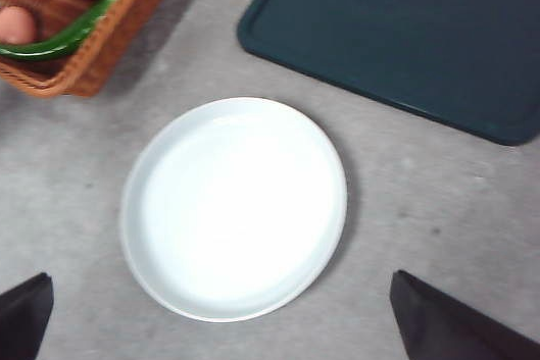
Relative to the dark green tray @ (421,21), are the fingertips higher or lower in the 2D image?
lower
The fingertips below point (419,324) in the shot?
no
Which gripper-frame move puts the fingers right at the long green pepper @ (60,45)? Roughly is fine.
left 154 millimeters, up 29 millimeters, forward 353 millimeters
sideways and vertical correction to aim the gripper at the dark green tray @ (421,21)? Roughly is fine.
right 167 millimeters, up 52 millimeters
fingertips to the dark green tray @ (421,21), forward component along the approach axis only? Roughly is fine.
304 millimeters
